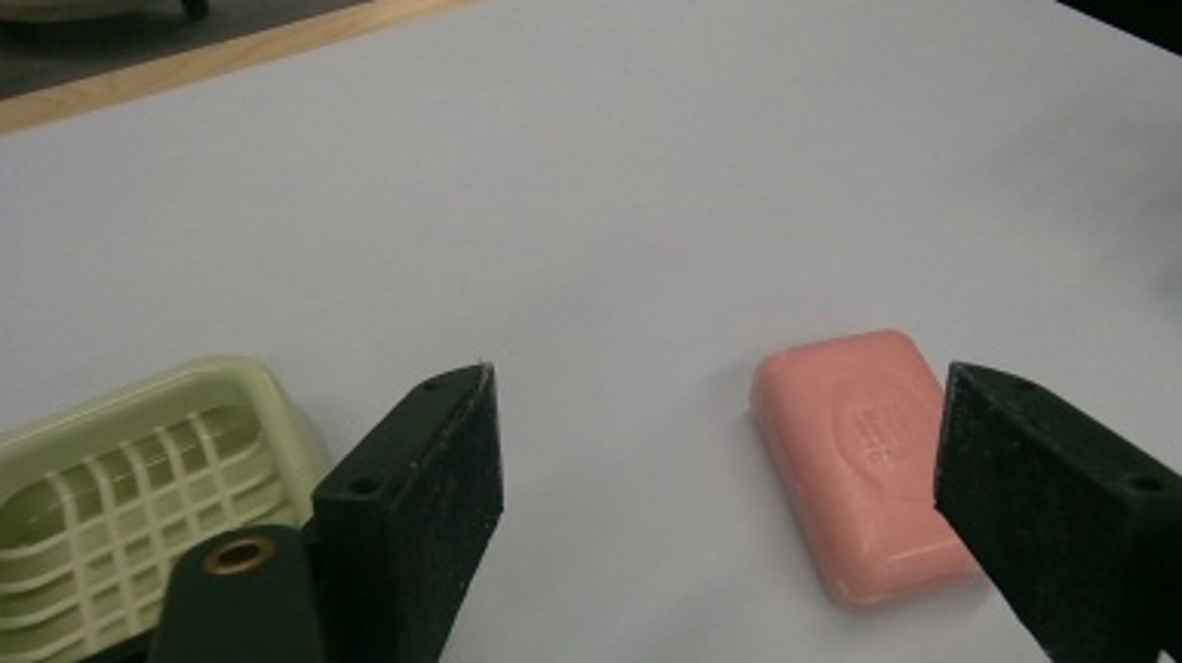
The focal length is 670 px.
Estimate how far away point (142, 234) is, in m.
0.26
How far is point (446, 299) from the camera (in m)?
0.24
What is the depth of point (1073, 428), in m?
0.08
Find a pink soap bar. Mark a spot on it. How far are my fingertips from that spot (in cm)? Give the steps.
Where the fingertips would meet: pixel (711, 406), depth ~ 11.2 cm
Pink soap bar: pixel (848, 394), depth ~ 19.1 cm
Ahead = object depth - fingertip depth = 19.1 - 11.2 = 7.9 cm
Right of the fingertips ~ 4.7 cm
Down from the fingertips ~ 0.1 cm
Distance = sqrt(ahead**2 + right**2 + down**2) = sqrt(7.9**2 + 4.7**2 + 0.1**2) = 9.2 cm
